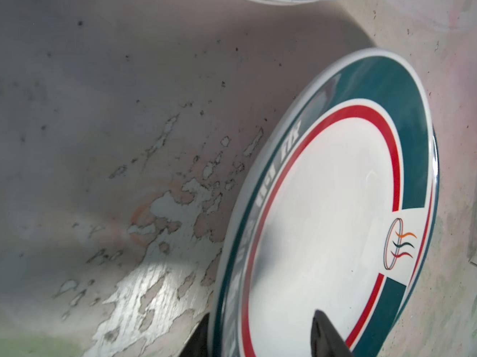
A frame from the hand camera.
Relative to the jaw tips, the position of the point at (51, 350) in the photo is lower.
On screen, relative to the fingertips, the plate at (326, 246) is higher.
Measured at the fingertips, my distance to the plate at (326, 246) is 75 millimetres.
